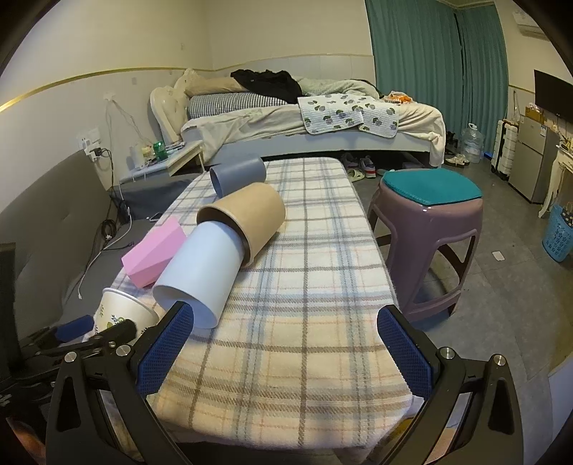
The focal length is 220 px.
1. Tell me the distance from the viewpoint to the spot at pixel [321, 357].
16.8 cm
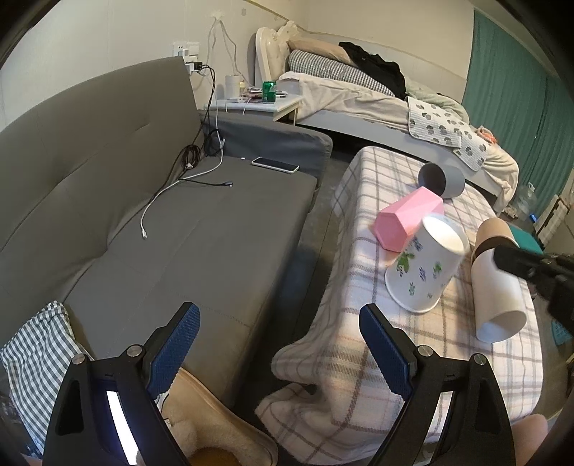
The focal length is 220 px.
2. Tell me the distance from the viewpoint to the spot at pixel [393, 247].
23.7 cm
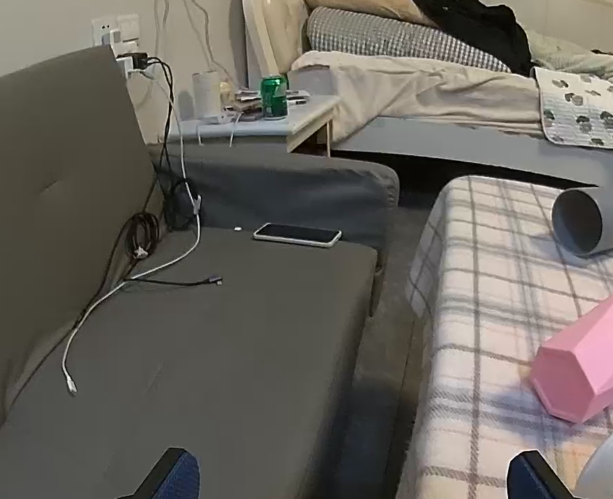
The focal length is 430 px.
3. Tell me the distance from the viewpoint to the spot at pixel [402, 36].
150.6 cm
